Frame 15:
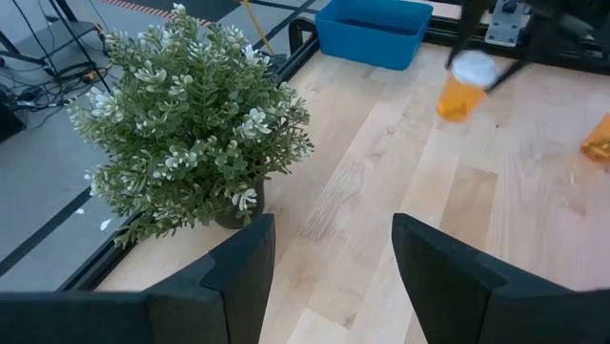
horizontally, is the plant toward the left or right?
Left.

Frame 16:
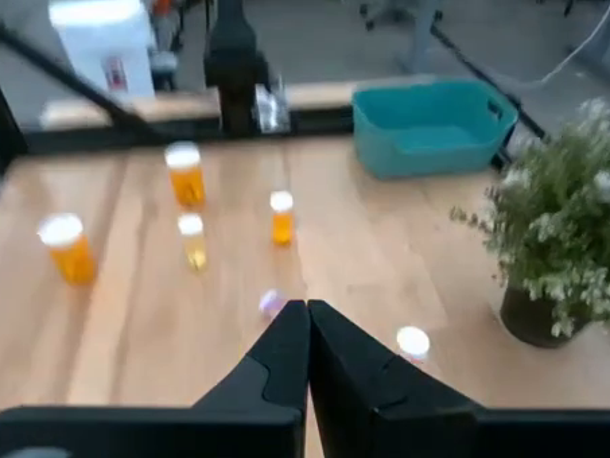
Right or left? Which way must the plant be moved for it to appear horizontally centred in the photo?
Left.

